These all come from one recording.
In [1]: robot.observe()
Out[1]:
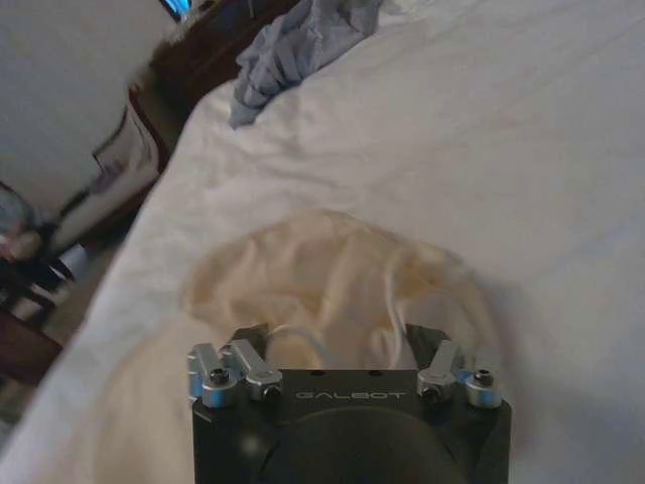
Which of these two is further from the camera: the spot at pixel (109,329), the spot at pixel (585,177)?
the spot at pixel (109,329)
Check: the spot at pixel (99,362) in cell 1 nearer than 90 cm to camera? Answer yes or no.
yes
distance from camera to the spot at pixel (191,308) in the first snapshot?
around 29.6 cm
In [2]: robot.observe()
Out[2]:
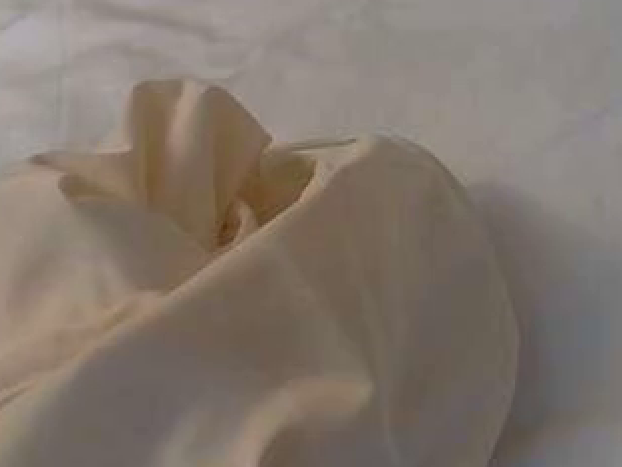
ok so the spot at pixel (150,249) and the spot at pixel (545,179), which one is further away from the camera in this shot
the spot at pixel (545,179)
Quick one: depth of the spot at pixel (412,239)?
around 26.9 cm
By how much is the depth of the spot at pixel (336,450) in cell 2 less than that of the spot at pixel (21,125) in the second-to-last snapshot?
308.0 cm
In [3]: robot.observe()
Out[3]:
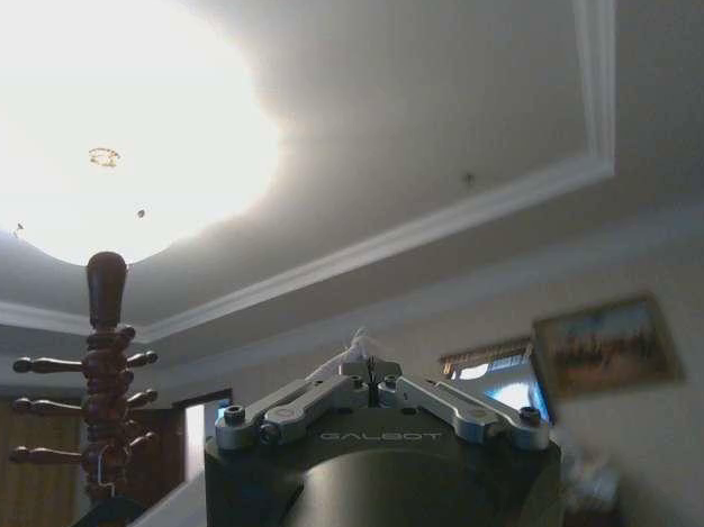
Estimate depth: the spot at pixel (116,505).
around 81.9 cm
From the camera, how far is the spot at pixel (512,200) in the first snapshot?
around 30.7 cm
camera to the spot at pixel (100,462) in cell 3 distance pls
around 84.1 cm
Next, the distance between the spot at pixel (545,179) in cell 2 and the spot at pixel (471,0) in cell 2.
around 14.2 cm
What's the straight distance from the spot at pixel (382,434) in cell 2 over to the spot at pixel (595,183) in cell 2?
around 14.4 cm
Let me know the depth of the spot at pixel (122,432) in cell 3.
around 89.9 cm
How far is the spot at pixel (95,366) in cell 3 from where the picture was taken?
around 92.2 cm
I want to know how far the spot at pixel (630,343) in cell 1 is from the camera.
around 20.1 cm
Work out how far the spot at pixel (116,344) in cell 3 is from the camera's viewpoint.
around 95.5 cm
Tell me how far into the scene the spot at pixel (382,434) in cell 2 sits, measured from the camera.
around 23.2 cm
